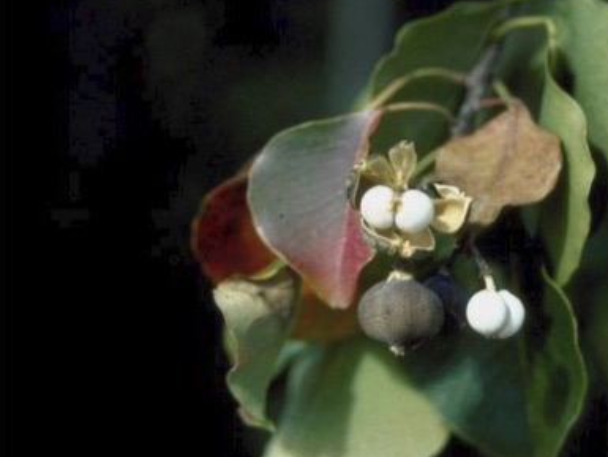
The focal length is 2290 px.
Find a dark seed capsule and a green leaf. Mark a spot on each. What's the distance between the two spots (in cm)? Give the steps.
Dark seed capsule: pixel (400, 312), depth ≈ 35.1 cm
Green leaf: pixel (570, 133), depth ≈ 36.5 cm
Gap in the image plane ≈ 3.9 cm
Depth gap = 36.5 − 35.1 = 1.4 cm
Total distance = √(gap in the image plane² + depth gap²) = √(3.9² + 1.4²) = 4.1 cm
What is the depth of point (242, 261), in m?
0.39
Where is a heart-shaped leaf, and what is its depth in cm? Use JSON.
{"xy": [510, 391], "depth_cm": 38.6}
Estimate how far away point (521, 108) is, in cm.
37.2
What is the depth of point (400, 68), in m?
0.39
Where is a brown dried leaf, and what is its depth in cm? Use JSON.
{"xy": [501, 163], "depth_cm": 36.2}
